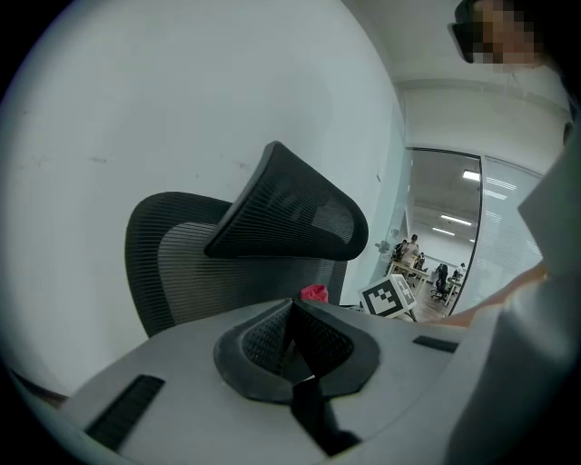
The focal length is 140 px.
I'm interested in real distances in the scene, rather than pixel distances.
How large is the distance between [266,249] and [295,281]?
13.1cm

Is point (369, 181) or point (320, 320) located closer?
point (320, 320)

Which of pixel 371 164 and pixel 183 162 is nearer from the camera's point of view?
pixel 183 162

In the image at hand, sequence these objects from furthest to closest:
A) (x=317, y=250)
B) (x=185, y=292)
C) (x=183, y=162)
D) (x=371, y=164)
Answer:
(x=371, y=164) → (x=317, y=250) → (x=183, y=162) → (x=185, y=292)

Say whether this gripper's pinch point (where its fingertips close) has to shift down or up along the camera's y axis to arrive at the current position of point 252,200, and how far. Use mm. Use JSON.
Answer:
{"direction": "up", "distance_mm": 81}

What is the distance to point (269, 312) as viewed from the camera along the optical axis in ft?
0.26

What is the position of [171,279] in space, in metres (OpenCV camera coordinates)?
(-0.157, 0.062, 0.140)

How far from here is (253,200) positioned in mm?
118

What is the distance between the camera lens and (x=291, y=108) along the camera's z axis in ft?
0.95

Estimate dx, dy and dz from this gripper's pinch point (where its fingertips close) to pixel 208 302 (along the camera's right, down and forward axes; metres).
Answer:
(-0.130, 0.052, 0.061)

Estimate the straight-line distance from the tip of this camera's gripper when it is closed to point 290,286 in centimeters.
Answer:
18.7

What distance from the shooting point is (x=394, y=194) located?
0.96 m

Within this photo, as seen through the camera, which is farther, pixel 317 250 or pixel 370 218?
pixel 370 218

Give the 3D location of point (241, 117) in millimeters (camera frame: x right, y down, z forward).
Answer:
(-104, -238, 227)

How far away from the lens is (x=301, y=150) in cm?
34.5

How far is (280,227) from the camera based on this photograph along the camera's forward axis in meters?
0.19

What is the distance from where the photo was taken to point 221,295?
185 millimetres

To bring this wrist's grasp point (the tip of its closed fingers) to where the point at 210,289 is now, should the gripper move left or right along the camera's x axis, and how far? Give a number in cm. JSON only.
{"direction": "left", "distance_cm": 12.7}

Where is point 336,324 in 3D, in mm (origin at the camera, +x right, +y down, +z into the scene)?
(24, 50, 63)

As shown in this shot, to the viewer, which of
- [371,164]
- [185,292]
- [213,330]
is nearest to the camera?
[213,330]

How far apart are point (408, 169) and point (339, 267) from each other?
64.49 inches

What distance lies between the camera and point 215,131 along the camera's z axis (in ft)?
0.68

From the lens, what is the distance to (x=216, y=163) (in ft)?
0.75

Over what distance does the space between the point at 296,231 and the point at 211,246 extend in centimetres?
13.9

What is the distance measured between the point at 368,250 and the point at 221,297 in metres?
0.94

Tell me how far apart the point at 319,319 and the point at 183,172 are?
28.7 centimetres

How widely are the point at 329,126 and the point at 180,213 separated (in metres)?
0.49
